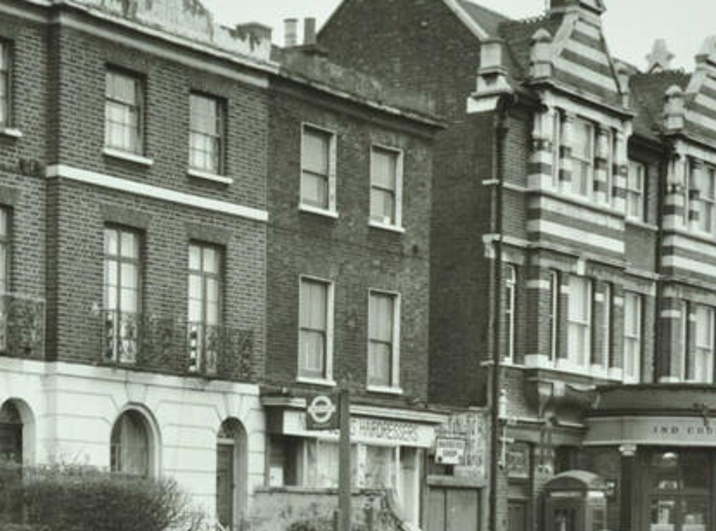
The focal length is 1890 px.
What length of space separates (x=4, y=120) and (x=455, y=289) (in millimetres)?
15234

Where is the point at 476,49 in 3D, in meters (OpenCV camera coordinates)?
(2.68, -4.91, 43.17)

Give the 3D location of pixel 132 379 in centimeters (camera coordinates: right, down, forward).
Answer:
(-373, 189, 3112)

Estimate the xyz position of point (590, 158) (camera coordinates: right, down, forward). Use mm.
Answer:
(5511, -2550, 45347)

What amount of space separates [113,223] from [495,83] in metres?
13.3

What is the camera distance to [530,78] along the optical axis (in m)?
42.8

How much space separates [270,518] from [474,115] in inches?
561

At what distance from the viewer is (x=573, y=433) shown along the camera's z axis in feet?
145

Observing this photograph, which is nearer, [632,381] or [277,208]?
[277,208]

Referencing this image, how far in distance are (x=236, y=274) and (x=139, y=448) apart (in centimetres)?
399

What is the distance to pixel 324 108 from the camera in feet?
120

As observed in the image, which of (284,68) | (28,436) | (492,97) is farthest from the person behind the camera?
(492,97)

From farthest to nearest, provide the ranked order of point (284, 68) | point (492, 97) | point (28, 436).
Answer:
point (492, 97), point (284, 68), point (28, 436)

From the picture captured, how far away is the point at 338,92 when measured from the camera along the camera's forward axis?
3628 centimetres

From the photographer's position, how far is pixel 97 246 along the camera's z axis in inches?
1211

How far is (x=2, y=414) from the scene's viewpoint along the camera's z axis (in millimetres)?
29266

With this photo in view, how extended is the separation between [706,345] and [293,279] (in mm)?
18774

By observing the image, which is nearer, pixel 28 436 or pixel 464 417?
pixel 28 436

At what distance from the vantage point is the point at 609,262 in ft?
150

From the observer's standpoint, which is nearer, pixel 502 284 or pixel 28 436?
pixel 28 436

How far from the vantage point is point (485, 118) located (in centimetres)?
4253

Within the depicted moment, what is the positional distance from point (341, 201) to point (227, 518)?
6.96 metres

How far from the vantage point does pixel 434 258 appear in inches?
1681
